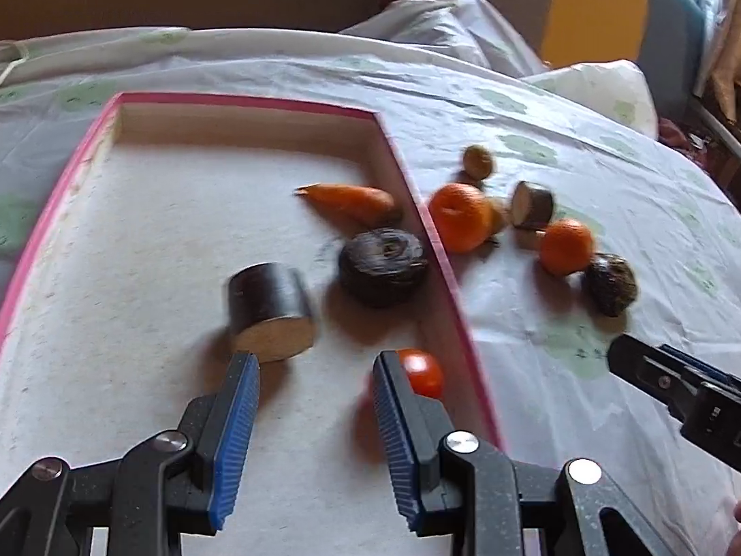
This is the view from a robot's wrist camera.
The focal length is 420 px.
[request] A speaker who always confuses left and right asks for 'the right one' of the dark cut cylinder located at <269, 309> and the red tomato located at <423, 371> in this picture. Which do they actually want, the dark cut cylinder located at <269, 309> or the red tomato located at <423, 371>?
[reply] the dark cut cylinder
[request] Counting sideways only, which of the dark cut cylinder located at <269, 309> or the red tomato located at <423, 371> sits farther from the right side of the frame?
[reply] the dark cut cylinder
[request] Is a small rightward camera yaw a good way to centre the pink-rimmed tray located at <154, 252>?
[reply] no
